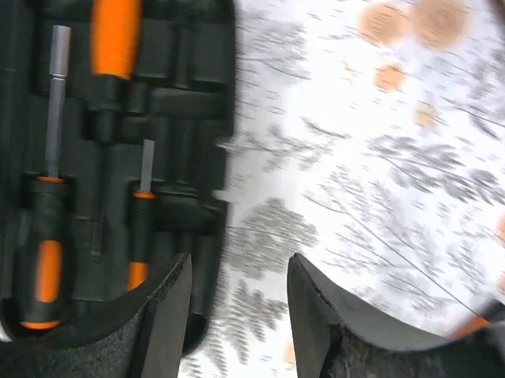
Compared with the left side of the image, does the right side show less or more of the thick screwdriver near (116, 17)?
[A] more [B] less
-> [B]
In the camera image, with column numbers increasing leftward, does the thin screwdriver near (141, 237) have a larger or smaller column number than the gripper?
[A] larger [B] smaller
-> [A]
